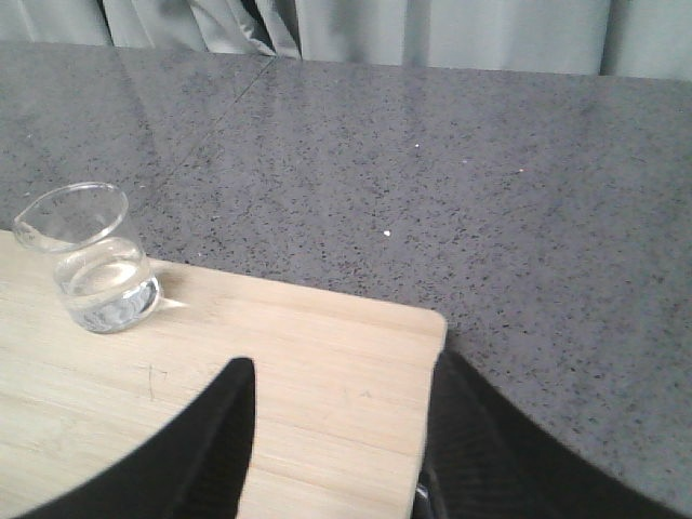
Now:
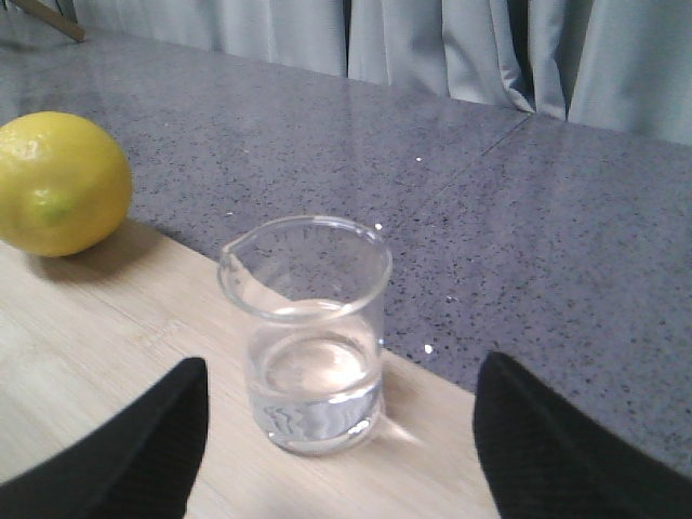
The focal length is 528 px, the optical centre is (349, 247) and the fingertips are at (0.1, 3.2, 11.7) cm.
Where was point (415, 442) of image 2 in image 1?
[184, 306]
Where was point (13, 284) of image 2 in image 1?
out of view
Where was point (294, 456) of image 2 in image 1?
[106, 335]
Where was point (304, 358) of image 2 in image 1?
[100, 276]
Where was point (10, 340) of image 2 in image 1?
out of view
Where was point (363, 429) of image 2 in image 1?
[150, 309]
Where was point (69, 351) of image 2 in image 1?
out of view
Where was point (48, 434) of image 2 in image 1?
out of view
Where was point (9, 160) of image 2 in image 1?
out of view
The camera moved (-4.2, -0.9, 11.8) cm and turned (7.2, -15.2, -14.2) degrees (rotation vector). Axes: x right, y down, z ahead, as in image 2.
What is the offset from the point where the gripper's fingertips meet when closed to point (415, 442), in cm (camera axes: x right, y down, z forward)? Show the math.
In image 1: (184, 306)
Lens distortion: small
Corrected for the turn = (184, 306) rotated by (-7.2, 15.2, 14.2) degrees = (309, 345)
Disparity in x = 309 - 415 = -106 px
Pixels from centre = 309 - 349 = -40 px
Depth = (focal length * move right - pixels from centre * move ahead) / disparity = (528 * (-4.2) - (-40) * 11.8) / (-106) = (-2217.6 - (-472)) / (-106) = -1745.6 / (-106) = 16.5 cm
Right of the camera = (x - centre x) * depth / focal length = (415 - 349) * 16.5 / 528 = 2.1 cm
Down from the camera = (y - centre y) * depth / focal length = (442 - 247) * 16.5 / 528 = 6.1 cm
From the fingertips = (right, down, depth) - fingertips = (2.1, 6.1, 16.5) - (0.1, 3.2, 11.7) = (2.0, 2.9, 4.8) cm
If I closed now, would that point be between the fingertips? no
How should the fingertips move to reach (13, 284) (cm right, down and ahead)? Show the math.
In image 1: out of view, so can't triangulate
Depth by eye ≈ 23.5 cm
Right of the camera ≈ -14.8 cm
Down from the camera ≈ 1.6 cm
From the fingertips = (right, down, depth) - fingertips = (-14.8, 1.6, 23.5) - (0.1, 3.2, 11.7) = (-14.9, -1.6, 11.8) cm
If I closed now, would that point be between the fingertips? no
